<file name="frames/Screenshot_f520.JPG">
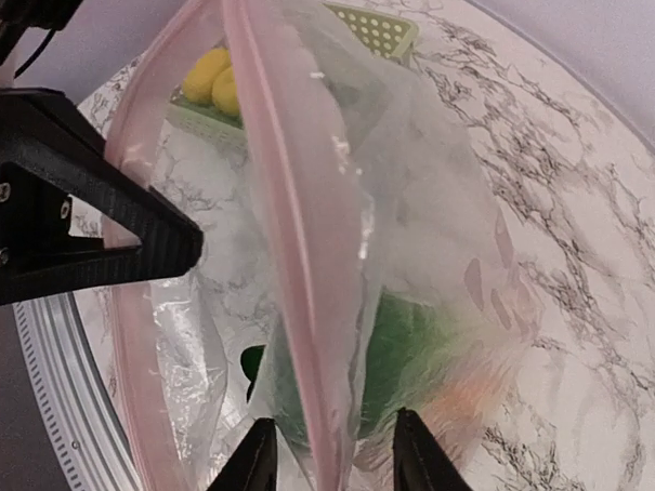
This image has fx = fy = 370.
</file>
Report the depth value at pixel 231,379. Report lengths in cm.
Estimated at 34.3 cm.

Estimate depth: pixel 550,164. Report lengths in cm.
It's roughly 35.4 cm from the lens.

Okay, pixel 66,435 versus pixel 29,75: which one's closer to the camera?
Pixel 66,435 sits closer.

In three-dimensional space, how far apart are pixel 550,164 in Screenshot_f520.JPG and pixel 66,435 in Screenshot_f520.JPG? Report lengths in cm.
Straight line: 66.2 cm.

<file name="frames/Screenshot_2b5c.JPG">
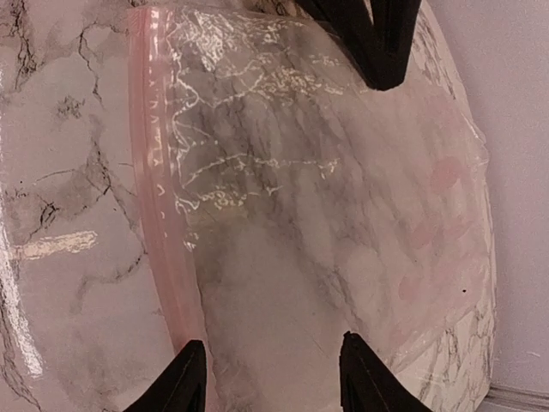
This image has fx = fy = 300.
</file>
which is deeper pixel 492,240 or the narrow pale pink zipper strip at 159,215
It would be pixel 492,240.

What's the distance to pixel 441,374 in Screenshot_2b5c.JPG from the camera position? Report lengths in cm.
It's about 29.5 cm away.

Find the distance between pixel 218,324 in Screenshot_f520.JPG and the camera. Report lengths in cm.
I'd say 36.4 cm.

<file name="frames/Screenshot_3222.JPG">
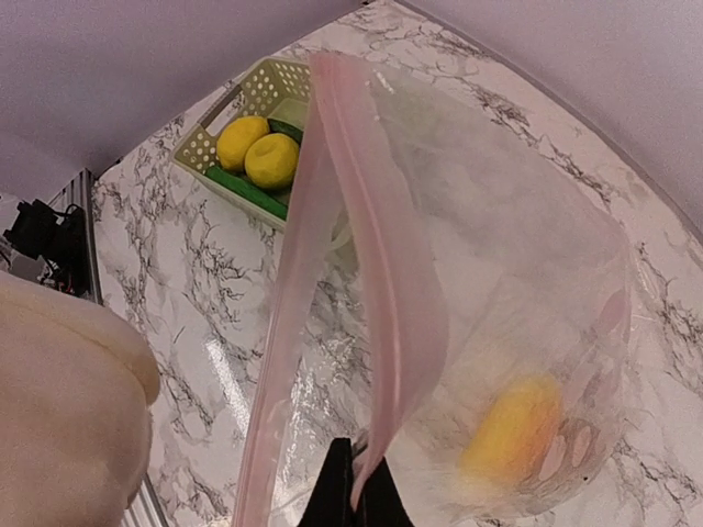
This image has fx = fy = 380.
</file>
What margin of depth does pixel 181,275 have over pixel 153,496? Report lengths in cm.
11.6 cm farther.

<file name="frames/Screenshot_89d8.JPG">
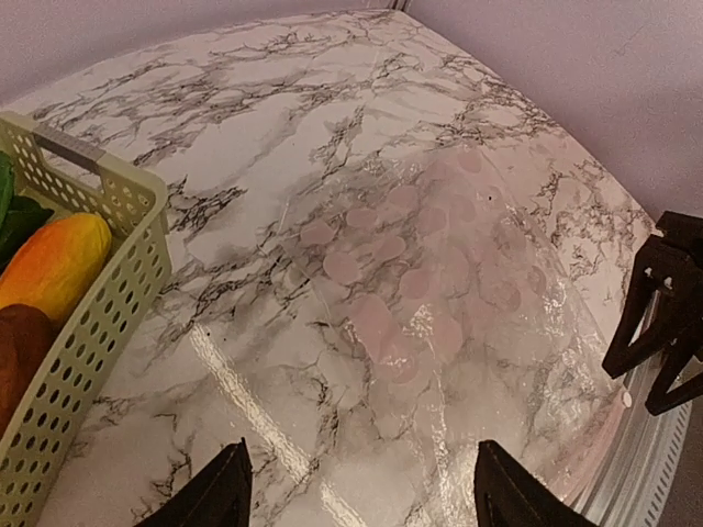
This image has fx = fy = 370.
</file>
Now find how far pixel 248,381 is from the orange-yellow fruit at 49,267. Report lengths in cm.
Looks like 15.0 cm.

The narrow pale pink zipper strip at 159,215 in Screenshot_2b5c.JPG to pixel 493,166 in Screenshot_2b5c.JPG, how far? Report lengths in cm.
~54.0 cm

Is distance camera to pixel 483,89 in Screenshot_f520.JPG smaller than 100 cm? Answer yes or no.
yes

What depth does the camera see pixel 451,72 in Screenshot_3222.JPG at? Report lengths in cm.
Close to 49.8 cm.

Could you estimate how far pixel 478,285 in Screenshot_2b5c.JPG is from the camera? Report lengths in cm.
Roughly 36.2 cm.

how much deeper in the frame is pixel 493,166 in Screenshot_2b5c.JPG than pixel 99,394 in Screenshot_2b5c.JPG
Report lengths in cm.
Around 29.6 cm, I think.

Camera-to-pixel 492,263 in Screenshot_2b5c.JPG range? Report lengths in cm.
Depth: 40.4 cm.

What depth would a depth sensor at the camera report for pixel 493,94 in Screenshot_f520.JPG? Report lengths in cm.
About 39.6 cm from the camera.

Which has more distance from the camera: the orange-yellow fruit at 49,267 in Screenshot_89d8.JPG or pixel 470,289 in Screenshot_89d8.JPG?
Pixel 470,289 in Screenshot_89d8.JPG, I'd say.

